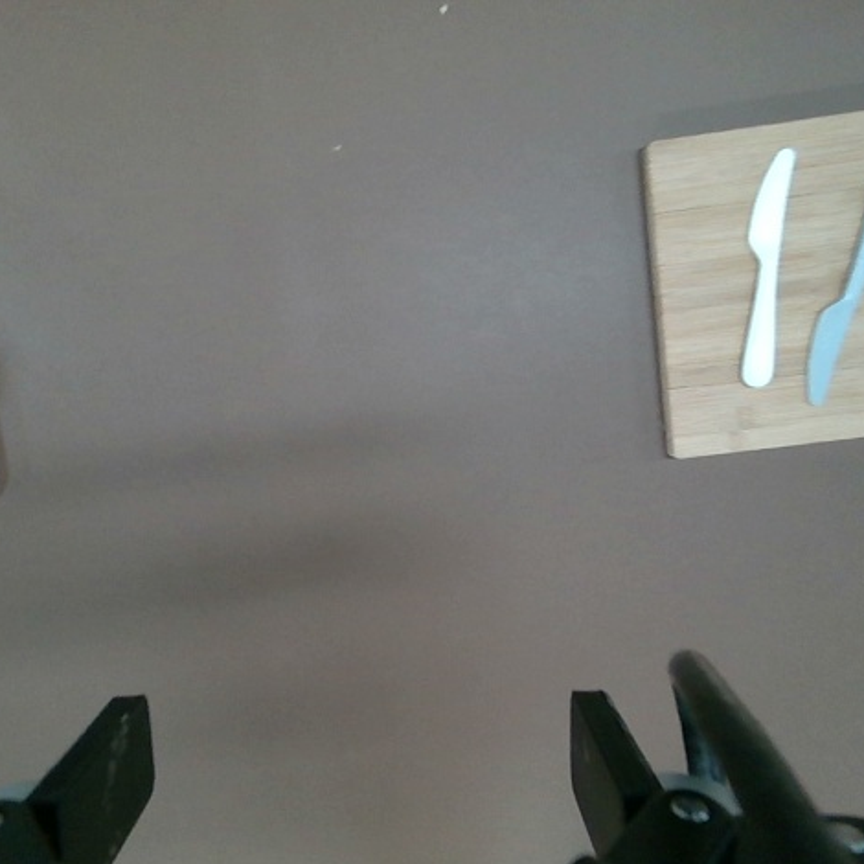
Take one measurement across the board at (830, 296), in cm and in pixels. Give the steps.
Real size ≈ 24.0 cm
Endpoints: (812, 118), (846, 438)
Size in pixels = sqrt((846 - 812)^2 + (438 - 118)^2) = 322 px
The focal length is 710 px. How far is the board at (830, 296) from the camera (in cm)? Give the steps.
Distance from the camera = focal length * real size / size in pixels = 710 * 24.0 / 322 = 52.9 cm
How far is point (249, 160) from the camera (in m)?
0.547
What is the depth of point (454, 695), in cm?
60.0
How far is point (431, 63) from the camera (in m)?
0.532
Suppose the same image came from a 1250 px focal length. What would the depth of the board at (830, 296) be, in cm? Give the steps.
Distance from the camera = focal length * real size / size in pixels = 1250 * 24.0 / 322 = 93.2 cm
